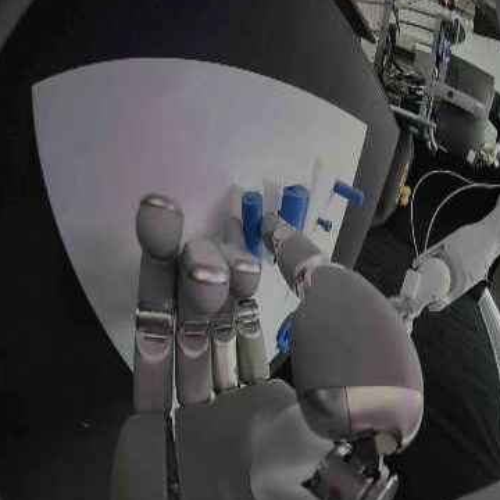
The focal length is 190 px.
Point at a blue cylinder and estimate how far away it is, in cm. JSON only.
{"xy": [295, 197], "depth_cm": 15.2}
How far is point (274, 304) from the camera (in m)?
0.279
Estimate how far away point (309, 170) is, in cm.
19.6
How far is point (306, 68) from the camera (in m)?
0.130
